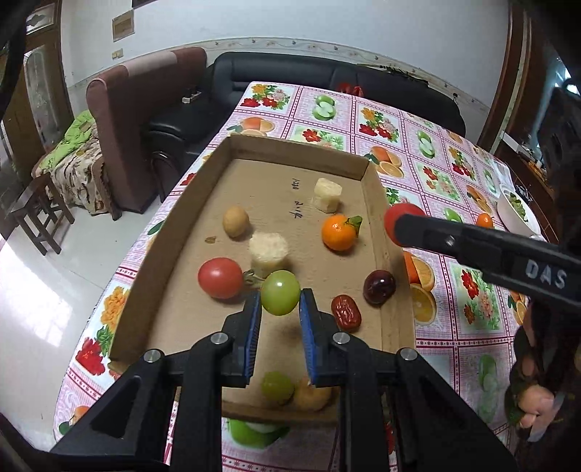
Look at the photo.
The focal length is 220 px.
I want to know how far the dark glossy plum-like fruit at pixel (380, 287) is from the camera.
approx. 6.8 inches

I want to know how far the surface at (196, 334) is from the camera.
approx. 6.1 inches

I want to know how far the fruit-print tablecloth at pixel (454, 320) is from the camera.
approx. 7.0 inches

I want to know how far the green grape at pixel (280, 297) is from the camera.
approx. 4.4 inches

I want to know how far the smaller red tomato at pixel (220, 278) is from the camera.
approx. 6.2 inches

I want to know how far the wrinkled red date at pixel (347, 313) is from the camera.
approx. 6.4 inches

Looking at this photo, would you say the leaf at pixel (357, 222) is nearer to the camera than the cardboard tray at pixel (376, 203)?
yes

